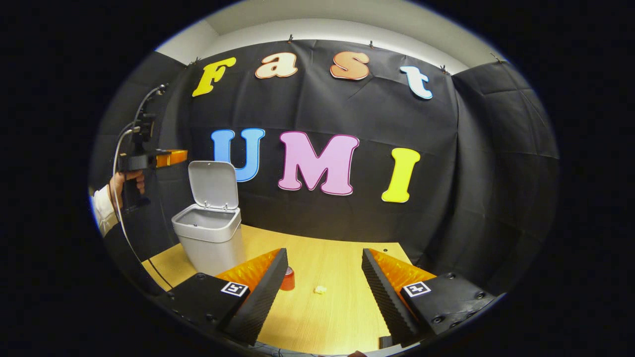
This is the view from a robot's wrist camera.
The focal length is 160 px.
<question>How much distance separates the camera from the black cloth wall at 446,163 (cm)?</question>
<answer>45.6 cm</answer>
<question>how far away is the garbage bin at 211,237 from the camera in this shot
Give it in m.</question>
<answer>0.275 m</answer>
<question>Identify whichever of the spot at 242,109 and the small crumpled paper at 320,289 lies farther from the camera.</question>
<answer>The spot at 242,109</answer>
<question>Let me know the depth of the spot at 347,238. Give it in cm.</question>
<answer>58.4 cm</answer>
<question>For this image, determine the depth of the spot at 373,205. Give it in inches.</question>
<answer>20.9 in</answer>
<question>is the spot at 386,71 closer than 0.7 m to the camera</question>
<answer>Yes</answer>
